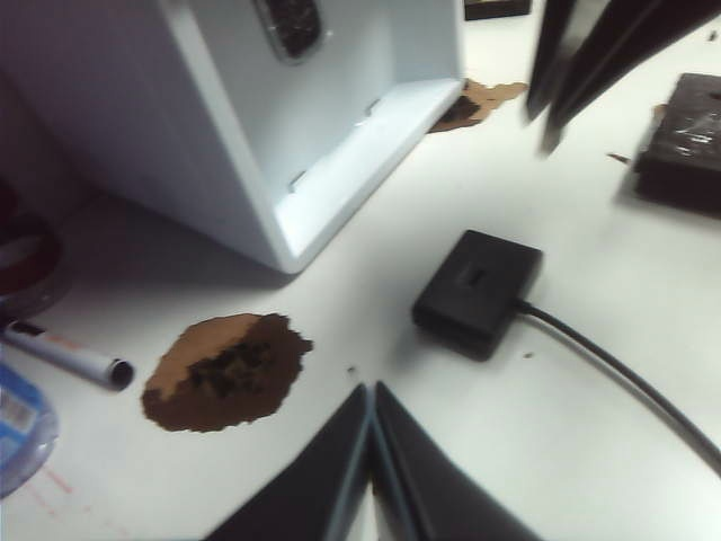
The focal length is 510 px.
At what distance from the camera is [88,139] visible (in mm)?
383

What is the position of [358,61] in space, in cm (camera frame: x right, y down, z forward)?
(-0.9, -16.1, 39.1)

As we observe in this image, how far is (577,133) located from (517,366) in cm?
20.3

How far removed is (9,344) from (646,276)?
0.431m

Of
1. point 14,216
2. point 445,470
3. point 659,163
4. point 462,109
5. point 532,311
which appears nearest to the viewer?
point 445,470

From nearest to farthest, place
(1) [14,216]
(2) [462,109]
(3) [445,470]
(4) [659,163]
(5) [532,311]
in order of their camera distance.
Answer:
(3) [445,470]
(5) [532,311]
(4) [659,163]
(1) [14,216]
(2) [462,109]

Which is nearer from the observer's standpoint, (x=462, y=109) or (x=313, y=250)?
(x=313, y=250)

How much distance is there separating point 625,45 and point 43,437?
1.129 ft

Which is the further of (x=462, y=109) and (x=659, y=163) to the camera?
(x=462, y=109)

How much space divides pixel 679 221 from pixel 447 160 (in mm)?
162

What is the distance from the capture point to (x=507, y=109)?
0.417m

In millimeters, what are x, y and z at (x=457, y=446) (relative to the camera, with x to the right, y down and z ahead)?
(44, 87, 255)

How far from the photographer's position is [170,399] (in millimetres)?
316

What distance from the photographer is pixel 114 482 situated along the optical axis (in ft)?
0.947

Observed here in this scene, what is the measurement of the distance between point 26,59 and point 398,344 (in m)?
0.304

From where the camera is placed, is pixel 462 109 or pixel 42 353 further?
pixel 462 109

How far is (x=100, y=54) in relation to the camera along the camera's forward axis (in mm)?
264

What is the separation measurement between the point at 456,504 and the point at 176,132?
26.7 cm

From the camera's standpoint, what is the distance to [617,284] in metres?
0.293

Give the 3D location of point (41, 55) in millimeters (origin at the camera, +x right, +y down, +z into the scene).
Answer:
(-203, -134, 316)

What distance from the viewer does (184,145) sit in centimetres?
28.8

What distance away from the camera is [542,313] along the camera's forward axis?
0.280 m

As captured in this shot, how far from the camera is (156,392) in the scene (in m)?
0.322
